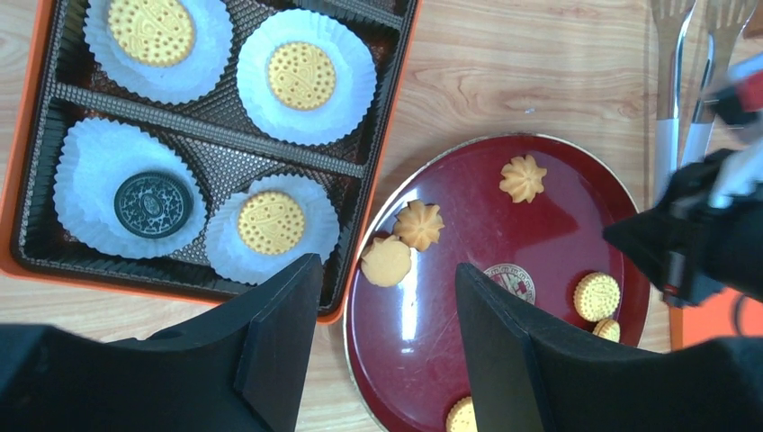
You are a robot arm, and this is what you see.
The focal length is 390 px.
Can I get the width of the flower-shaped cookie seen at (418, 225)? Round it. Something like 4 cm.
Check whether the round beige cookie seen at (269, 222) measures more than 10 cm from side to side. nope
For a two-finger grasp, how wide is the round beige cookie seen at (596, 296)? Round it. Probably around 5 cm.
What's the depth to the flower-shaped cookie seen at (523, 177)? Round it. 34 cm.
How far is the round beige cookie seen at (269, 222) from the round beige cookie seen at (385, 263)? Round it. About 9 cm apart.
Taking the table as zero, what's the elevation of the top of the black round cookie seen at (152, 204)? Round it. It reaches 2 cm.
